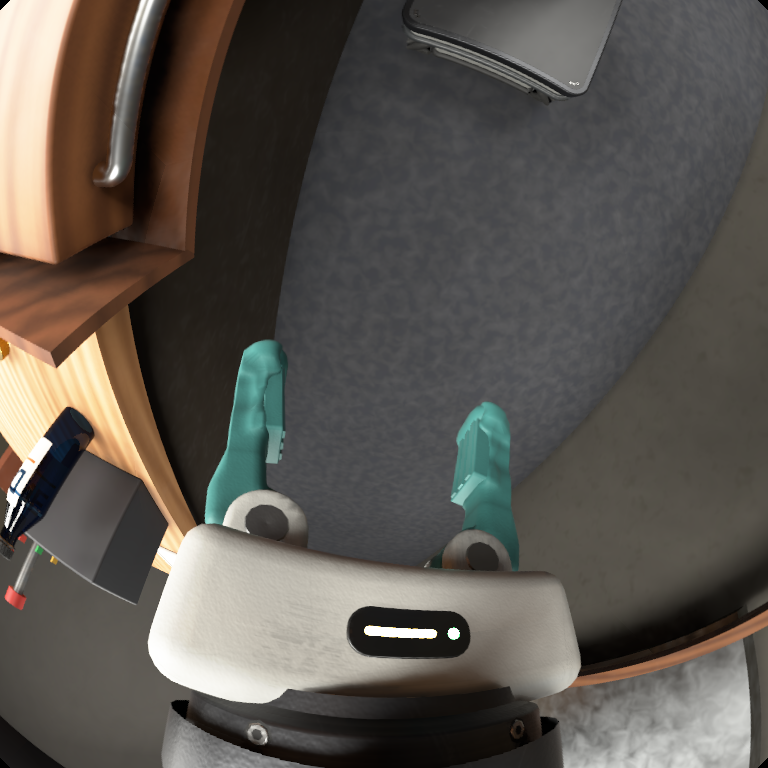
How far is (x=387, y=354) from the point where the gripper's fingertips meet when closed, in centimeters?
102.8

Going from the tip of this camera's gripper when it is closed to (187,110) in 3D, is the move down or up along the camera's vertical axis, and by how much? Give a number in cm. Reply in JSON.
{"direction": "up", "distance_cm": 13.9}

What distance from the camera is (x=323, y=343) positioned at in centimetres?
113.7

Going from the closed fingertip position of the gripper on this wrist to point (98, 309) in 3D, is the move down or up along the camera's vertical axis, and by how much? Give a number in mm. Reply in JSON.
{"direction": "up", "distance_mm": 35}

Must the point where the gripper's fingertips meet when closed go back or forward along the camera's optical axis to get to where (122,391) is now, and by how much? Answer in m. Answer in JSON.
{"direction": "forward", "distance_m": 0.145}

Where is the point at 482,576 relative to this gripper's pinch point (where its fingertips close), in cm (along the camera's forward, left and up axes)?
(-7.4, -1.9, -3.0)

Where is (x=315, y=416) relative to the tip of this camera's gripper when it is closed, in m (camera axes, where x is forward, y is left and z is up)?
(1.265, 0.298, -0.138)

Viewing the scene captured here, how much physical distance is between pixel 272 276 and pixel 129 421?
59.9 cm

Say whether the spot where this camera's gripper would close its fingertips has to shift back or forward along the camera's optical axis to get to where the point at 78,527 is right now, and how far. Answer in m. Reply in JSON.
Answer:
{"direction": "forward", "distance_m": 0.149}

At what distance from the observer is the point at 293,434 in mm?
1485

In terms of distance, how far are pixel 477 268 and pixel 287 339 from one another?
70.1cm

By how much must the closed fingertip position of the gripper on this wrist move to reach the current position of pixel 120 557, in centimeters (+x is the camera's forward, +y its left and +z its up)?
(18.5, 37.9, -24.7)

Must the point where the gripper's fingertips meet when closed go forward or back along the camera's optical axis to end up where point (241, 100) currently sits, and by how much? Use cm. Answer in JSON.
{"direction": "forward", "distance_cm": 16.8}

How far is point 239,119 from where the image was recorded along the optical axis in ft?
1.036

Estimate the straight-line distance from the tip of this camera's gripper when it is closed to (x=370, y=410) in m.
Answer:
1.215

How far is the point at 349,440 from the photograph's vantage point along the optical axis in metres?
1.471

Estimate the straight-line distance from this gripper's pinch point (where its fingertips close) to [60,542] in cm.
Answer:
50.5

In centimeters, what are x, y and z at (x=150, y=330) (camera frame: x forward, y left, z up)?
(33.5, 29.9, 6.8)

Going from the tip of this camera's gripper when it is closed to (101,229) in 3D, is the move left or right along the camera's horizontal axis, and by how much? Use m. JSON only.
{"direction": "left", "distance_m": 0.130}

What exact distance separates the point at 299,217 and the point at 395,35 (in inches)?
24.13
